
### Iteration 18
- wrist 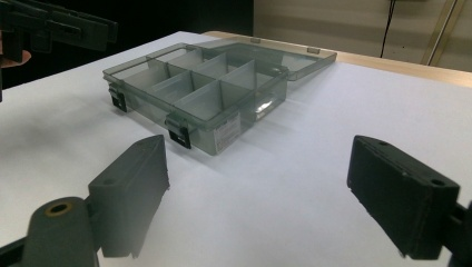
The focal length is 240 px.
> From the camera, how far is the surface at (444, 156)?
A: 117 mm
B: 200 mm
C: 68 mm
B: 200 mm
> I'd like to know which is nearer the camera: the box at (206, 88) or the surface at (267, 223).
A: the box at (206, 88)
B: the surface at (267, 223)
B: the surface at (267, 223)
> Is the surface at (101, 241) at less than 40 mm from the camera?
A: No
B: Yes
A: No

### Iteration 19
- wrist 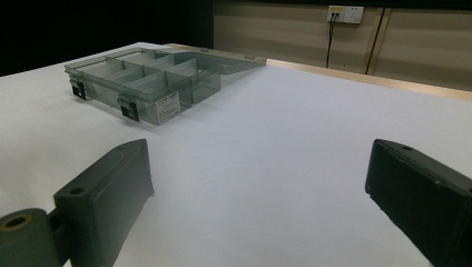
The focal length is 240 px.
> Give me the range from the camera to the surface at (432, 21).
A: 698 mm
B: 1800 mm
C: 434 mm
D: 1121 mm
D: 1121 mm
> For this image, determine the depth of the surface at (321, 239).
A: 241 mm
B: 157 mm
B: 157 mm
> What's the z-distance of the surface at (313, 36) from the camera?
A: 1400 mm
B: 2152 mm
A: 1400 mm
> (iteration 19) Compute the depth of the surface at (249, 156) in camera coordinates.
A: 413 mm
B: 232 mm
B: 232 mm
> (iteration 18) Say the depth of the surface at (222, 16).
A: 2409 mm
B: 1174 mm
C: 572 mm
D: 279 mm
B: 1174 mm
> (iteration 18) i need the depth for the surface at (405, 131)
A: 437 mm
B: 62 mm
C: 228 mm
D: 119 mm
C: 228 mm
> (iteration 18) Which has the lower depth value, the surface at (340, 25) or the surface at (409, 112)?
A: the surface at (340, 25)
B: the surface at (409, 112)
B: the surface at (409, 112)
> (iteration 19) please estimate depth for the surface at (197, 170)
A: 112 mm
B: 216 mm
B: 216 mm
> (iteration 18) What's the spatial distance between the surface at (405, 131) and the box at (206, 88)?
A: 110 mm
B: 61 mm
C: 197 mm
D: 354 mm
C: 197 mm
